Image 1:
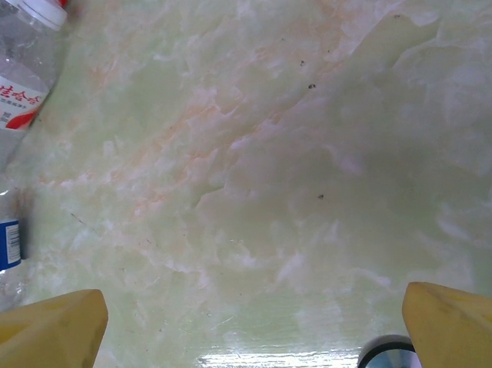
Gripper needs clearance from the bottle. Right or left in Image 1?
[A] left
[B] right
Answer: B
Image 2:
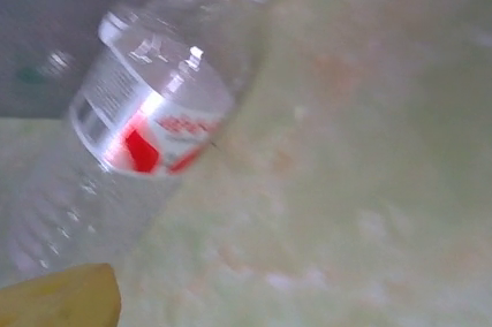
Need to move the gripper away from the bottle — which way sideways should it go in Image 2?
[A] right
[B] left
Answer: A
